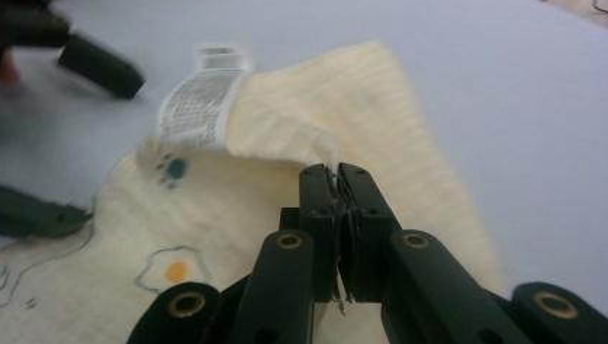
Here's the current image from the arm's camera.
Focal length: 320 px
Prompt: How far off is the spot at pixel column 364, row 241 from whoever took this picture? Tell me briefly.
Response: 7.7 cm, roughly.

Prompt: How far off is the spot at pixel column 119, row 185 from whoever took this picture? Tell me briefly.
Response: 15.7 cm, roughly.

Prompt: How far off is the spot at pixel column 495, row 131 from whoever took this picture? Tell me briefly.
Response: 20.1 cm, roughly.

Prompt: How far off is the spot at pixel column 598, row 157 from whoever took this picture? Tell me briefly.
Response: 19.4 cm, roughly.

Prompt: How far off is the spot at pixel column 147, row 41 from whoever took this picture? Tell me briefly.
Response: 22.5 cm, roughly.

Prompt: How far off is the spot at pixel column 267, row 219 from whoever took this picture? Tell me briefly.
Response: 13.3 cm, roughly.

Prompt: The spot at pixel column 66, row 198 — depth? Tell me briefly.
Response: Roughly 15.9 cm.

